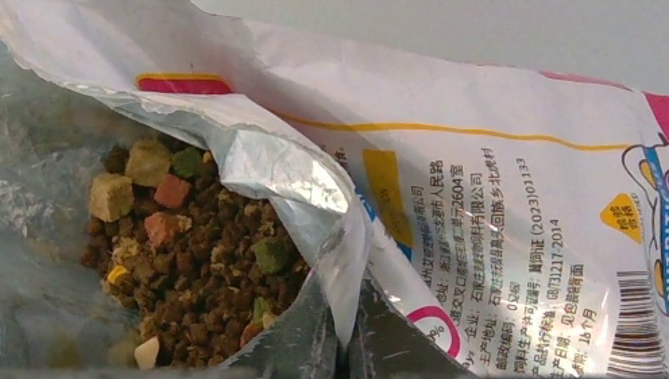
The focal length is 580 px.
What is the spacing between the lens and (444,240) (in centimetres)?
15.5

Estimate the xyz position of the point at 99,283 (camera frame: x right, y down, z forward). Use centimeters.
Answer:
(-10.1, 4.0, 24.9)

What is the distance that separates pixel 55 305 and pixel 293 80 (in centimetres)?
15.1

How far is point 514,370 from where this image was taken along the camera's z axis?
0.519 feet

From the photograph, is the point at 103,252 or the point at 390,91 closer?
the point at 390,91

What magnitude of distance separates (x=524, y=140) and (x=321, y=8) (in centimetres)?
18.4

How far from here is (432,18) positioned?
0.314m

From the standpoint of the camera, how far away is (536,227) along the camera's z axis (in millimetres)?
153

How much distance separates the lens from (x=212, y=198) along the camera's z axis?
0.248 metres

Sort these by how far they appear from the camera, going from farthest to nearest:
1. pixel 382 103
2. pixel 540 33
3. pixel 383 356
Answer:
pixel 540 33
pixel 382 103
pixel 383 356

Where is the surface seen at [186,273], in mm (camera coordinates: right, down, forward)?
(-61, 35, 243)

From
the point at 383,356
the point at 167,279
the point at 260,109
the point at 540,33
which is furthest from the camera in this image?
the point at 540,33

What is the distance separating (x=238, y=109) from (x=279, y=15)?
20.2cm

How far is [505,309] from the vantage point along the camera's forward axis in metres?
0.157

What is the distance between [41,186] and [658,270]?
0.224 m

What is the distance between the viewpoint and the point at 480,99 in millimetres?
166

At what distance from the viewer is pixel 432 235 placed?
155 mm

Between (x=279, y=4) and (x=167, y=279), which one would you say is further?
(x=279, y=4)

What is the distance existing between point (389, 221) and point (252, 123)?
0.174ft

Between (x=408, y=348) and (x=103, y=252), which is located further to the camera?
(x=103, y=252)

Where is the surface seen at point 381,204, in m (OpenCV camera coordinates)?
(0.013, 0.004, 0.156)

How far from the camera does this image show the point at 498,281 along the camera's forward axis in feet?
0.510

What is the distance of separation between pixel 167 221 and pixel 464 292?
13.8 centimetres
